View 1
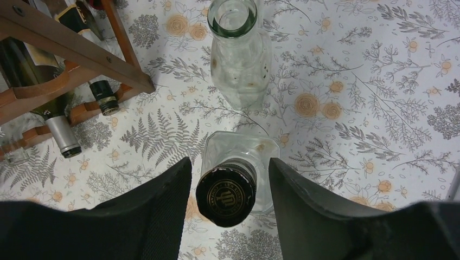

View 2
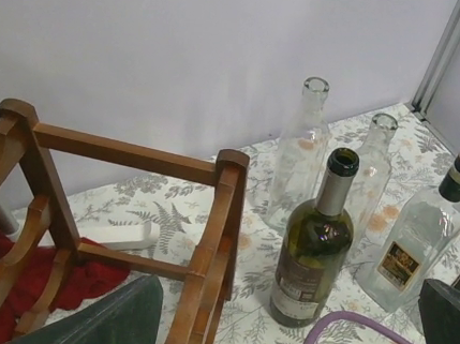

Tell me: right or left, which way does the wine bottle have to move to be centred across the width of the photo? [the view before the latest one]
right

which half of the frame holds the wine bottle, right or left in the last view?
right

